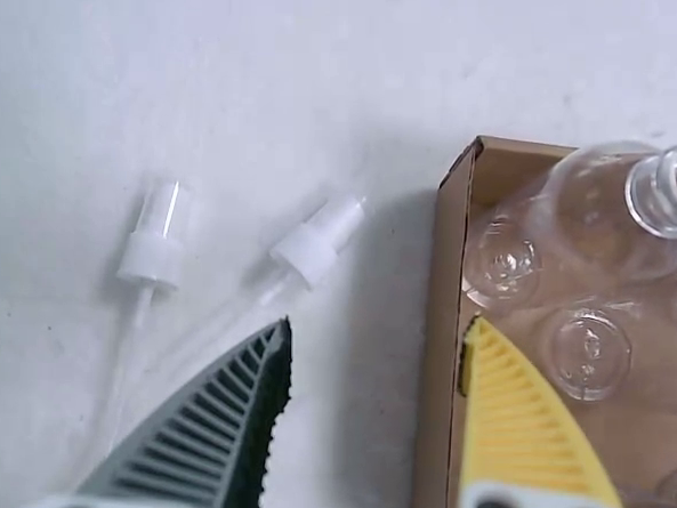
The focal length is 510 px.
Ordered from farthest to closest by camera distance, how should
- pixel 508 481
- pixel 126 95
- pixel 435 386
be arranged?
1. pixel 126 95
2. pixel 435 386
3. pixel 508 481

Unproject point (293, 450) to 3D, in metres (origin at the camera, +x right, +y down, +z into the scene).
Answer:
(-0.018, 0.077, 0.202)

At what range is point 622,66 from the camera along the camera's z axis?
0.267 meters

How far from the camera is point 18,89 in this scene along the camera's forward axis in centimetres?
22.9

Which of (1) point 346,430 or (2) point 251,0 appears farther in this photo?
(2) point 251,0

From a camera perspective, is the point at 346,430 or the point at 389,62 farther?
the point at 389,62

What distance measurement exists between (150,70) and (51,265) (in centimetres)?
9.9

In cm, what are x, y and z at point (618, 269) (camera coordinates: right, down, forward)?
(7.6, 0.4, 14.2)

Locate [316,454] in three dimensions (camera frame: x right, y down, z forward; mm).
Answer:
(-9, 79, 203)

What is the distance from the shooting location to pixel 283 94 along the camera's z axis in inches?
9.52

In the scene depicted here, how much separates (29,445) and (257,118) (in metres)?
0.163

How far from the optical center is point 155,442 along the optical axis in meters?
0.084

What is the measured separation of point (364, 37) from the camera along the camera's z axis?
255 millimetres

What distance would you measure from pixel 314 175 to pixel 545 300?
0.116m

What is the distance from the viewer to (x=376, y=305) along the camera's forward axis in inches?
8.68

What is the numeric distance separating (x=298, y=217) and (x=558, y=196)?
11.3 cm

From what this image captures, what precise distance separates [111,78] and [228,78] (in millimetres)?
53

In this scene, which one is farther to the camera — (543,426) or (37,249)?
(37,249)

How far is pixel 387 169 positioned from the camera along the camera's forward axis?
0.238m

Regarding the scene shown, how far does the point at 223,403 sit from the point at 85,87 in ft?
0.642

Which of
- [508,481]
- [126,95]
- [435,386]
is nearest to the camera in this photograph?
[508,481]

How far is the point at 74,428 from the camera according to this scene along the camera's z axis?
19.5 cm

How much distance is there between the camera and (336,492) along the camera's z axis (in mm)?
200
